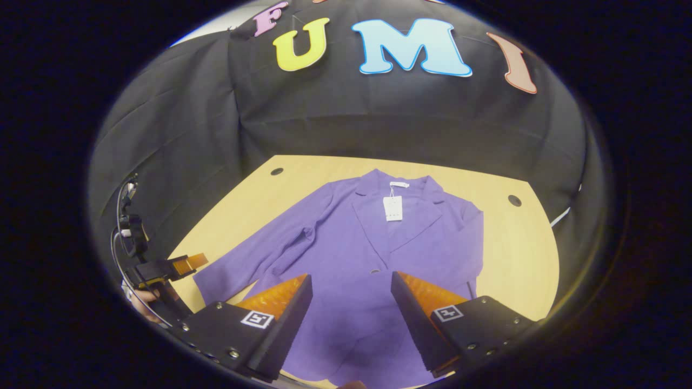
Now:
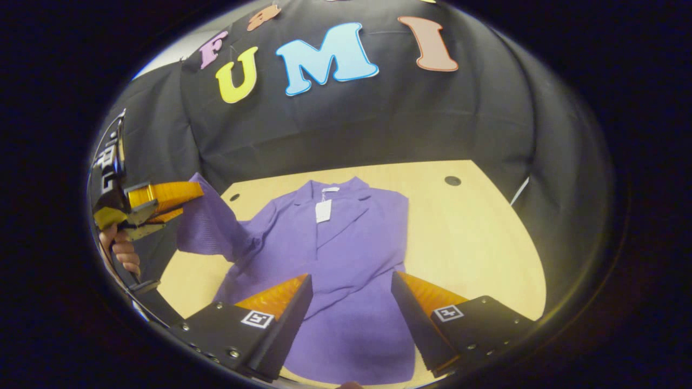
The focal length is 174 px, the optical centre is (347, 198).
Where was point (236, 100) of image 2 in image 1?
[296, 69]
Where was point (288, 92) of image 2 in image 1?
[363, 69]
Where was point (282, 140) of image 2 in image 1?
[345, 118]
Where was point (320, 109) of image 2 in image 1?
[399, 95]
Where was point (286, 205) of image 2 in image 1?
[347, 192]
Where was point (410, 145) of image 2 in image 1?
[480, 154]
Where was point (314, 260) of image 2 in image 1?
[384, 266]
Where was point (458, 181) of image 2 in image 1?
[519, 202]
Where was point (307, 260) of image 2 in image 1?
[376, 265]
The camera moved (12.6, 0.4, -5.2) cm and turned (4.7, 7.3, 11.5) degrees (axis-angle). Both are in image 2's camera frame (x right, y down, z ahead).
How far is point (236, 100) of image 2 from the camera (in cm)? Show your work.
In image 1: (296, 69)
Lens distortion: too large to triangulate
Estimated depth ≈ 53.7 cm
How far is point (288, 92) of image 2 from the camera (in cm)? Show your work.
In image 1: (363, 69)
Lens distortion: too large to triangulate
Estimated depth ≈ 50.1 cm
